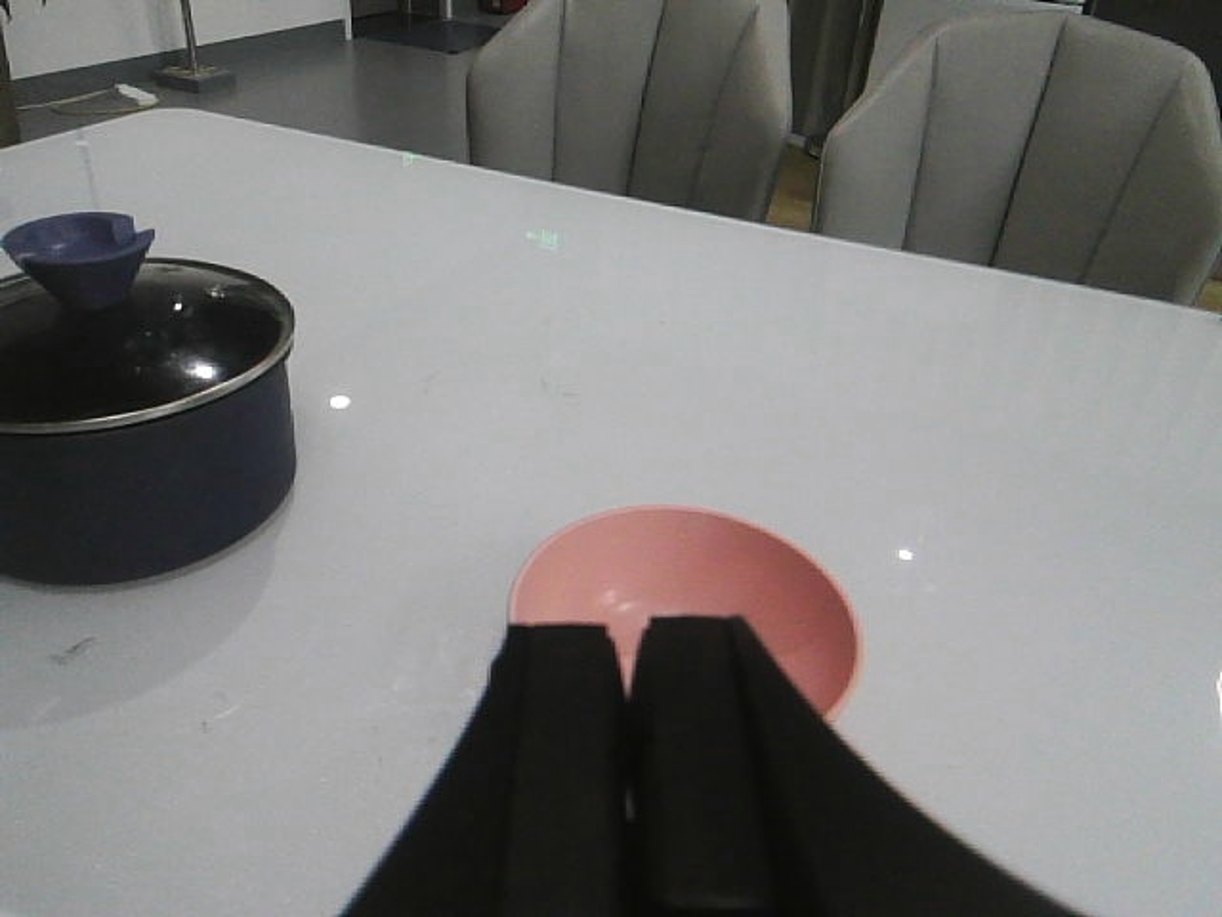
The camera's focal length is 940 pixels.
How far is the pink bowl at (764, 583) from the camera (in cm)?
36.1
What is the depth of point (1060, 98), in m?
1.179
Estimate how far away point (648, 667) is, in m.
0.098
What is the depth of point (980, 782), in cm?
37.1
